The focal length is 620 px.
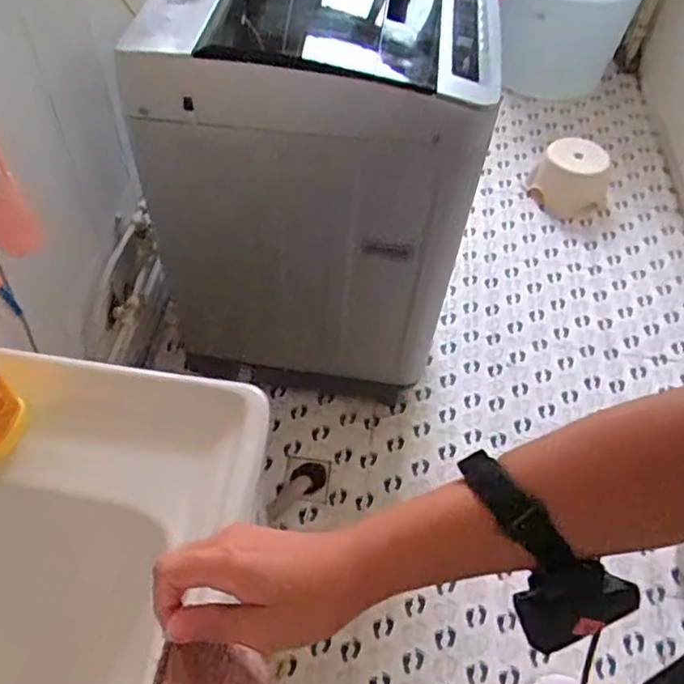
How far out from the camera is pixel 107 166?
114.4cm

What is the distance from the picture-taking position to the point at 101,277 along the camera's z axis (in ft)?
4.056

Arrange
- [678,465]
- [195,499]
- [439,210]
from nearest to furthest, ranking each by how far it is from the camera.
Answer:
[678,465] < [195,499] < [439,210]

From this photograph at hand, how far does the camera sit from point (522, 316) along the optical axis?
1.614m

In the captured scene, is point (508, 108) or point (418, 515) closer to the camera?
point (418, 515)

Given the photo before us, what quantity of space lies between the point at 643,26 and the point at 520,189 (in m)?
0.617

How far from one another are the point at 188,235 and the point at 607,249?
3.732 ft

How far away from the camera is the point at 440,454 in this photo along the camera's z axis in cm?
141.6

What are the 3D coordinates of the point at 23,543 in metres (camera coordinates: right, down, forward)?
(-0.361, 0.229, 0.684)

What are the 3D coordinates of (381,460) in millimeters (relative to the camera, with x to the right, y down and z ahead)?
(85, 262, 1400)

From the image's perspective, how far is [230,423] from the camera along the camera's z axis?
2.090 ft

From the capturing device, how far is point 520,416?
4.817ft

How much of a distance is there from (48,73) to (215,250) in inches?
16.40

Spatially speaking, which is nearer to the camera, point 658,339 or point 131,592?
point 131,592

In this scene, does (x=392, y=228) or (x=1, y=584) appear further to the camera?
(x=392, y=228)

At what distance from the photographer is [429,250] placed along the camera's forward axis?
1.191 metres

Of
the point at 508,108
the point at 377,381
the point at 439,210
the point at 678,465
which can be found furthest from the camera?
the point at 508,108

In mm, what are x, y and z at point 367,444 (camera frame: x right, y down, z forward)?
(55, 230, 1422)

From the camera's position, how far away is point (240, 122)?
0.912m

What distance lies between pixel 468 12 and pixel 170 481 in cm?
82.5

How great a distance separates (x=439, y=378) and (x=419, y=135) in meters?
0.712

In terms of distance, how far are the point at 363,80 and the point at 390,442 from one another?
0.840 meters

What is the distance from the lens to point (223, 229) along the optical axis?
114.2 cm
